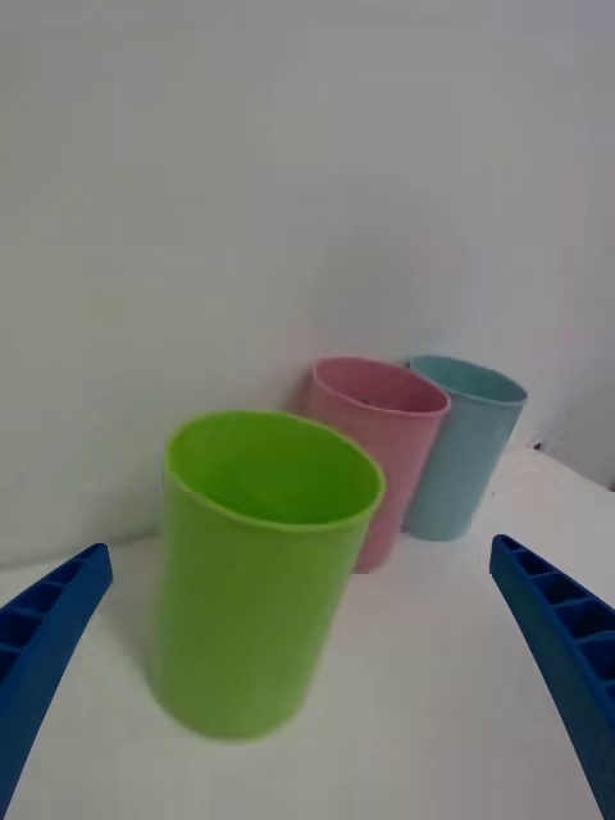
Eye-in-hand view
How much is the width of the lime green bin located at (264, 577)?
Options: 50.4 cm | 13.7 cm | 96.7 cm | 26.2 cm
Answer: 13.7 cm
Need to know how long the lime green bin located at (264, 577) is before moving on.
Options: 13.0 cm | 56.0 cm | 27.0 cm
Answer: 27.0 cm
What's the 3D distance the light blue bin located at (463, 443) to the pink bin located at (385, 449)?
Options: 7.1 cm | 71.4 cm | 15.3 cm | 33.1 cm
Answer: 15.3 cm
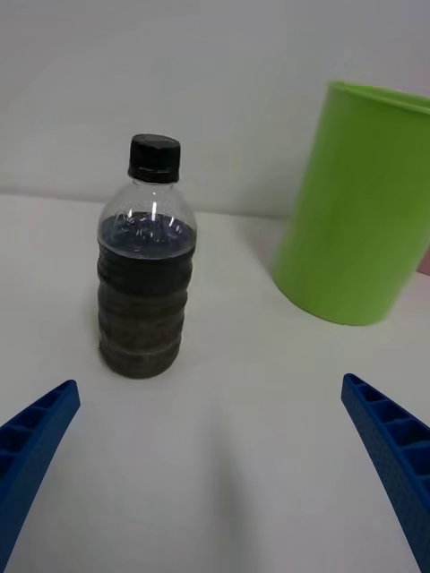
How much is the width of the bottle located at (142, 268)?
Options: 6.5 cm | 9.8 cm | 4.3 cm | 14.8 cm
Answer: 6.5 cm
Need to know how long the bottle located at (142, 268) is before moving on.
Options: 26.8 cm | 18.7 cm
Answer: 18.7 cm
